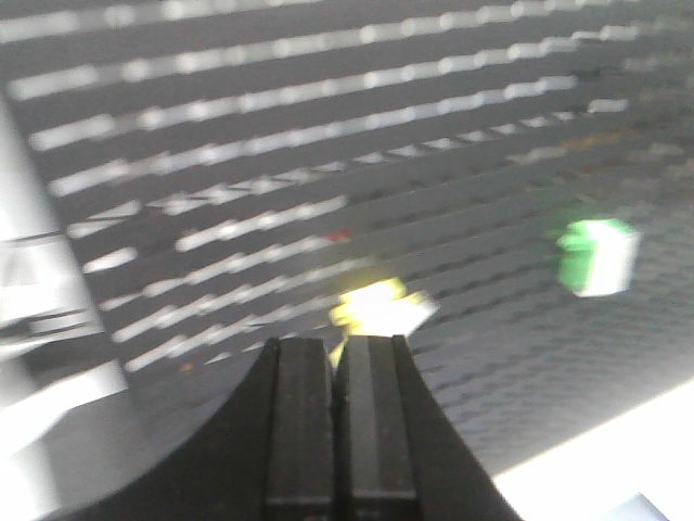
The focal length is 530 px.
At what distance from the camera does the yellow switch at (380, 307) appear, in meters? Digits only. 0.245
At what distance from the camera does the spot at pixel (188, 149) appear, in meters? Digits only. 0.191
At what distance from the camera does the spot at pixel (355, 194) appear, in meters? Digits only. 0.224
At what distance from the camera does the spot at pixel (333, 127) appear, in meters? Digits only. 0.207
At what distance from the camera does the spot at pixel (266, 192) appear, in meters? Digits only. 0.209
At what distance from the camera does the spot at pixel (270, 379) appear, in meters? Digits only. 0.094
